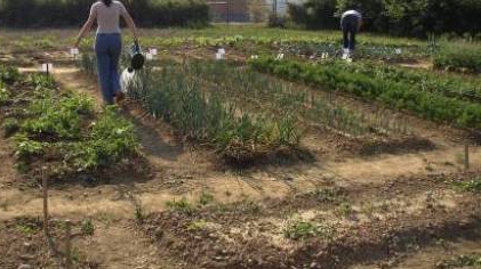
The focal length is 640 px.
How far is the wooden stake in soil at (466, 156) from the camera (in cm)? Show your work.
Opposite edges: (466, 143), (466, 170)
True size ~ 26.0 cm
Apparent size = 170 - 143 = 27 px
Depth = focal length * true size / apparent size = 640 * 26.0 / 27 = 616.3 cm
